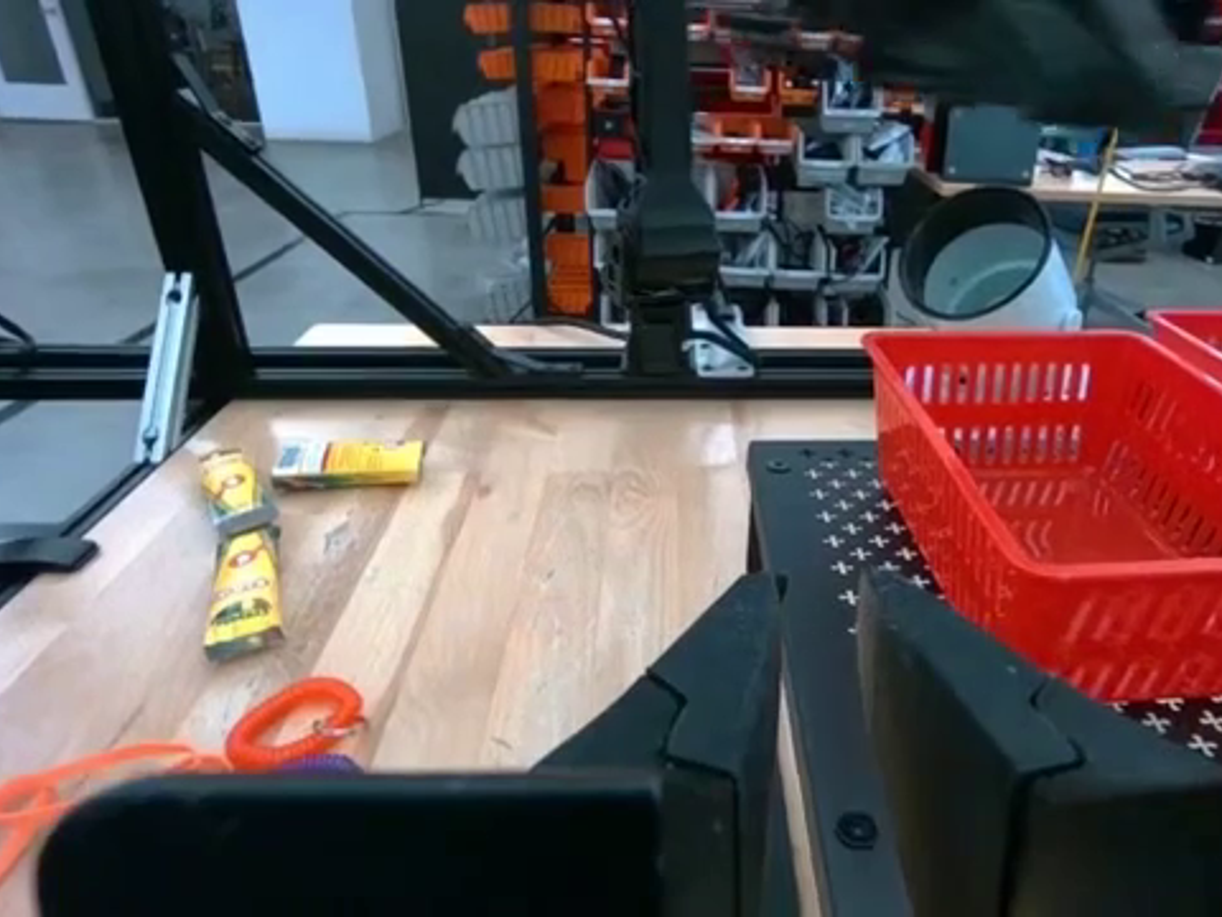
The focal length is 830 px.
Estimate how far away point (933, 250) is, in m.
0.631
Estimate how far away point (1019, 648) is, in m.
0.205
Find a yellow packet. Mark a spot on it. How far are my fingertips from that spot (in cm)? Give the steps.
Where the fingertips would meet: pixel (812, 603), depth ~ 10.9 cm
Yellow packet: pixel (350, 462), depth ~ 57.4 cm
Forward = object depth - fingertip depth = 57.4 - 10.9 = 46.5 cm
Right of the fingertips ~ -27.7 cm
Down from the fingertips ~ -1.9 cm
Straight-line distance = sqrt(forward**2 + right**2 + down**2) = sqrt(46.5**2 + (-27.7)**2 + (-1.9)**2) = 54.2 cm
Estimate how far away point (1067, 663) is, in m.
0.205
